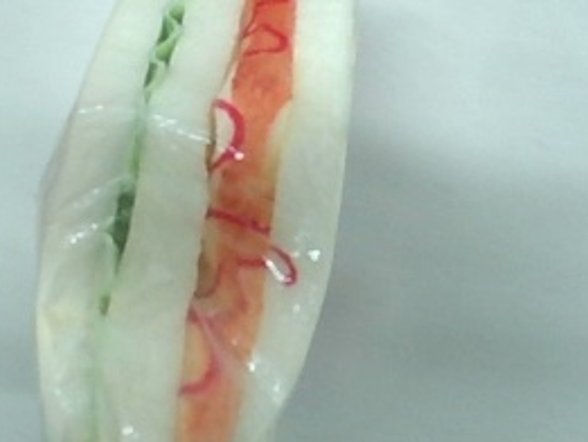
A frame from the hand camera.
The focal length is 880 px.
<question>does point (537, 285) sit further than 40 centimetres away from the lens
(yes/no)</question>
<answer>No</answer>
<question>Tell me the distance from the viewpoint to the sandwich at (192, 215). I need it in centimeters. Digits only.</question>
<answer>14.1</answer>
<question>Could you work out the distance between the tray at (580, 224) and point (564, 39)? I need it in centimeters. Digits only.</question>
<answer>6.2</answer>
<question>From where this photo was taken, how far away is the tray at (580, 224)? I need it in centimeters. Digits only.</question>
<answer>29.9</answer>
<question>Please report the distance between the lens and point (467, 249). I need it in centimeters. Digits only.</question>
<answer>30.0</answer>
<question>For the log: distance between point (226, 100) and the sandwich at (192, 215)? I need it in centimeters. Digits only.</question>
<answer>2.5</answer>
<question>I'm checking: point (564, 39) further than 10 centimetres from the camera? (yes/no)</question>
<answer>Yes</answer>
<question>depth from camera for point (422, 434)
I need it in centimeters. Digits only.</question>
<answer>31.8</answer>
